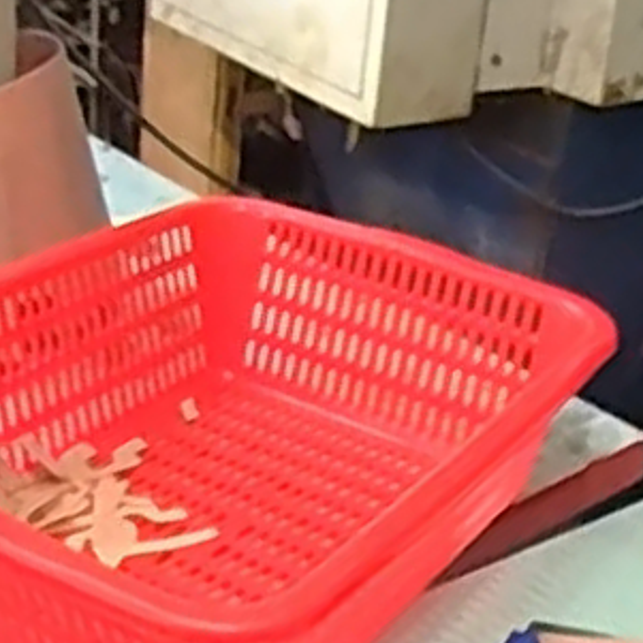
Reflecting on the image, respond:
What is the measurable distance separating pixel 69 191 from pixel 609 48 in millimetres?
667

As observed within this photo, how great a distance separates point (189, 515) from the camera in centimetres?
82.3

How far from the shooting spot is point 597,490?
927 mm

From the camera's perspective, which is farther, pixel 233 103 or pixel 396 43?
pixel 233 103

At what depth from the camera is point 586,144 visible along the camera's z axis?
1484mm

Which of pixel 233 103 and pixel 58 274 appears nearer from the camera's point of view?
pixel 58 274

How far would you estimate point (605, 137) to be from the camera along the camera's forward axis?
4.864 feet

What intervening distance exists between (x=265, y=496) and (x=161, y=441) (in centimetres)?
9.3

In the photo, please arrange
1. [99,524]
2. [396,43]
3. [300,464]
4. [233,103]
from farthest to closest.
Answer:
[233,103]
[396,43]
[300,464]
[99,524]

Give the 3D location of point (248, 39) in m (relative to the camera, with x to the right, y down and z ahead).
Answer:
(-0.083, -0.322, 1.512)

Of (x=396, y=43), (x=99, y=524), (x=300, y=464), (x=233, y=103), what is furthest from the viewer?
(x=233, y=103)

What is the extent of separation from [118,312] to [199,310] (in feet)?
0.258

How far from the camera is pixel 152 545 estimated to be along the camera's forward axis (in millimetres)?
790

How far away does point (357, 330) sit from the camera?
939 millimetres

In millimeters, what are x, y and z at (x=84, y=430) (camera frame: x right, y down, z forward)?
(-154, 70, 874)

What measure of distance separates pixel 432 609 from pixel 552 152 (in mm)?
818

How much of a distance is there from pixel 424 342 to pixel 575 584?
0.657 feet

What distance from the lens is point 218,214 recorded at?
94.6 cm

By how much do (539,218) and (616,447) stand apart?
2.071 ft

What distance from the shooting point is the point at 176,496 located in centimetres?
84.6

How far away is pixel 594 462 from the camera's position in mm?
928

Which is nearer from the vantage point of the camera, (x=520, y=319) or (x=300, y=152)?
(x=520, y=319)

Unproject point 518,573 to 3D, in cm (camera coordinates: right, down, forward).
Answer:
(11.9, 15.2, 81.1)
